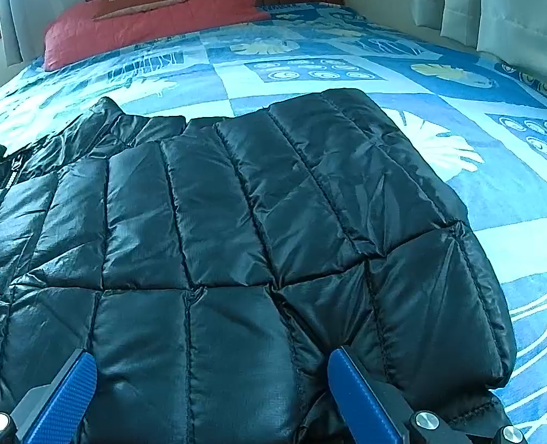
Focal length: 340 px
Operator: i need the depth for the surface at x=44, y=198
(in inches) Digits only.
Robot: 6.7
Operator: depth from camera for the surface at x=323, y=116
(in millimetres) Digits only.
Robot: 193
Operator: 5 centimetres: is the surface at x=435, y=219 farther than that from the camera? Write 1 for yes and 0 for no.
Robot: 1
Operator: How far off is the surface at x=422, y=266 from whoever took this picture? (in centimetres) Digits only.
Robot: 11.5
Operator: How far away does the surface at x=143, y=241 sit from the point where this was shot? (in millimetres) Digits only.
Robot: 141
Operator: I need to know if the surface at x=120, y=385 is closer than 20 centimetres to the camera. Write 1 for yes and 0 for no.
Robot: 1
